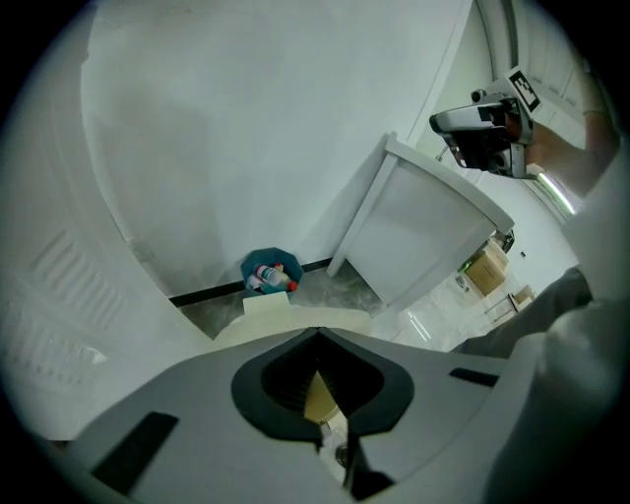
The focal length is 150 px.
Need to know the nearer one: the surface at (303, 139) or the blue tub at (271, 273). Reply in plain English. Measured from the camera, the closer of the surface at (303, 139) and the blue tub at (271, 273) is the surface at (303, 139).
What's the camera depth reading for the surface at (269, 268)? Reply in plain English. Measured from the camera, the surface at (269, 268) is 55.0 centimeters away.
The surface at (270, 150) vs the surface at (314, 249): is the first one farther from the camera? Return a boolean. false
